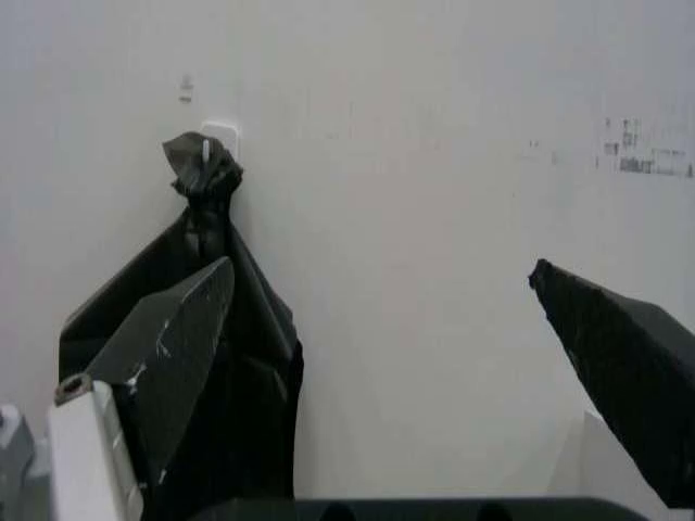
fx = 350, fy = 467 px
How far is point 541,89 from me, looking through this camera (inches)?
Around 17.4 in.

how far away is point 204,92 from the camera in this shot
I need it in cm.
Around 45.7 cm.

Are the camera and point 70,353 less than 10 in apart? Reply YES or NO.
NO.

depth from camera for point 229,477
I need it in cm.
Around 40.3 cm.

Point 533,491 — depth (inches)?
Around 17.3 in.

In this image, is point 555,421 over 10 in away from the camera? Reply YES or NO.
YES.

